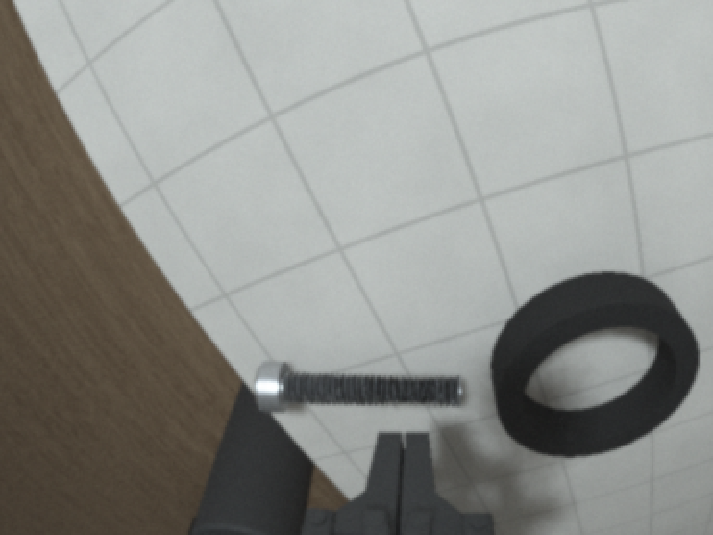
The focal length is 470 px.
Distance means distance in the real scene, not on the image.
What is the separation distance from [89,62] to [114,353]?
1.209 metres

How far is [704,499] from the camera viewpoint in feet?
0.874

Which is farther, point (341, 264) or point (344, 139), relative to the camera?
point (341, 264)

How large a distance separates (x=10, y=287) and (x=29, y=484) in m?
1.309

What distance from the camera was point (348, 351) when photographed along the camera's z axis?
0.718 ft

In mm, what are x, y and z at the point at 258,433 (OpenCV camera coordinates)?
(-85, 135, 368)

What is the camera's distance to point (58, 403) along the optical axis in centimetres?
134.9

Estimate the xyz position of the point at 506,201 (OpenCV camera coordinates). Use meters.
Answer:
(0.057, -0.026, 0.172)

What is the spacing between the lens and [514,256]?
184mm

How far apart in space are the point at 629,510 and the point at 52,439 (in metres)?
1.907

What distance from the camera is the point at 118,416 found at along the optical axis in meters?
1.331

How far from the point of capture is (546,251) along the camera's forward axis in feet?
0.591

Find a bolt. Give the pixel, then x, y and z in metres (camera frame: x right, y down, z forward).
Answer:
(346, 389), at (-0.005, 0.056, 0.211)

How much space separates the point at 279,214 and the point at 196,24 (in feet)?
0.270

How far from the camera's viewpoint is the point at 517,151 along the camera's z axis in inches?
6.36

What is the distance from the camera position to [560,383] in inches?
8.50
